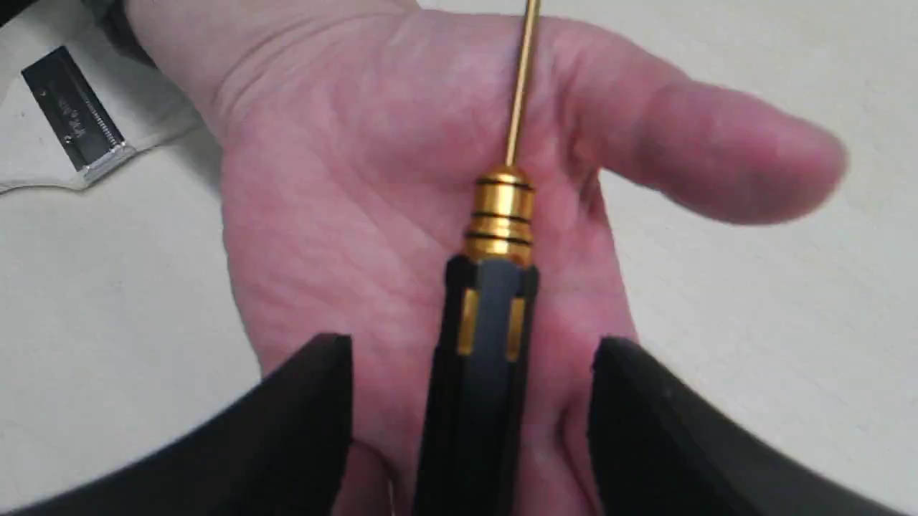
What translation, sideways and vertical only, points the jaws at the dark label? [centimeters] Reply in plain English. You'd go 21.6cm to the left and 0.5cm up.
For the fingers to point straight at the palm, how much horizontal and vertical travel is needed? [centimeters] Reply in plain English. Adjust 2.6cm to the left and 3.2cm up.
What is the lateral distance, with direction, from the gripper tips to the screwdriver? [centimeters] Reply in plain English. About 0.4cm to the right.
